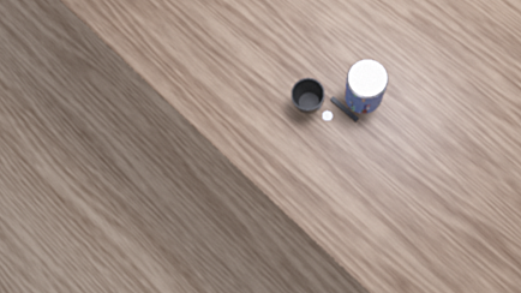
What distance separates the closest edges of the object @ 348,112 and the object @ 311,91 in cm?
1.5
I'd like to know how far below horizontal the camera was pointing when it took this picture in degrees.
76
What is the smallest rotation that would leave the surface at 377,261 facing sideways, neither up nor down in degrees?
90
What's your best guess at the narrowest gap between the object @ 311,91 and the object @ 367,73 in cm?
4.0
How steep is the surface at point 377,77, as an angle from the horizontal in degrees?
0
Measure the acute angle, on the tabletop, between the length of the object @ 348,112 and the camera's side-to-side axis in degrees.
44
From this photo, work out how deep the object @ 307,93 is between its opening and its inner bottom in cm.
5.6
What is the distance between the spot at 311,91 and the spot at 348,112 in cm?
8.6
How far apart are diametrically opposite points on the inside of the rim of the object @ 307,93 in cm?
5.9
